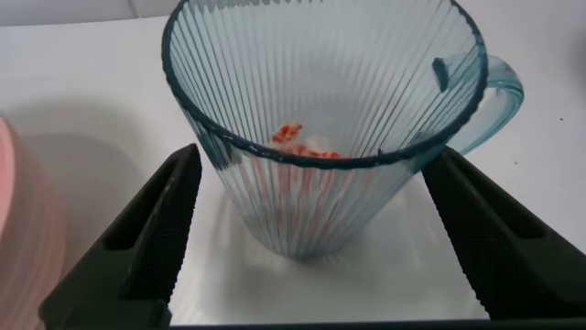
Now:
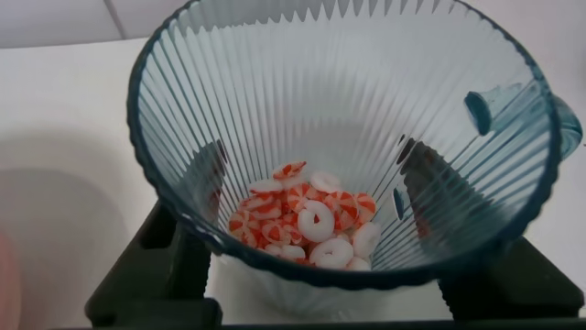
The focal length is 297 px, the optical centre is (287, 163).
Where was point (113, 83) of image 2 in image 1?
[127, 59]
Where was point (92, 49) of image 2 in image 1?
[107, 26]
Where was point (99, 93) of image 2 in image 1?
[115, 67]
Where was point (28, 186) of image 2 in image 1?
[57, 148]
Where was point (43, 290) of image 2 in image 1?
[75, 232]
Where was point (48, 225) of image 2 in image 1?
[76, 180]
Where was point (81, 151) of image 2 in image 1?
[101, 119]
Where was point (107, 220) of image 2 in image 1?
[127, 177]
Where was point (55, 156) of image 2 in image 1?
[78, 122]
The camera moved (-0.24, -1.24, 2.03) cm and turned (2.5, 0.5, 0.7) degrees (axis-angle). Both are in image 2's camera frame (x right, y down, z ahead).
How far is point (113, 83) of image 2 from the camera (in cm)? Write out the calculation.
Same point in image 1: (127, 59)
Lens distortion: small
Corrected for the turn = (127, 59) rotated by (-2.5, -0.5, -0.7) degrees = (125, 75)
Disparity in x = 125 - 113 = 12 px
Pixels from centre = 125 - 287 = -162 px
Depth = (focal length · move right - pixels from centre · move ahead) / disparity = (297 · (-0.24) - (-162) · 2.03) / 12 = (-71.28 - (-328.86)) / 12 = 257.58 / 12 = 21.5 cm
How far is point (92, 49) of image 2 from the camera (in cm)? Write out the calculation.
Same point in image 1: (107, 26)
Lens distortion: small
Corrected for the turn = (107, 26) rotated by (-2.5, -0.5, -0.7) degrees = (105, 43)
Disparity in x = 105 - 92 = 13 px
Pixels from centre = 105 - 287 = -182 px
Depth = (focal length · move right - pixels from centre · move ahead) / disparity = (297 · (-0.24) - (-182) · 2.03) / 13 = (-71.28 - (-369.46)) / 13 = 298.18 / 13 = 22.9 cm
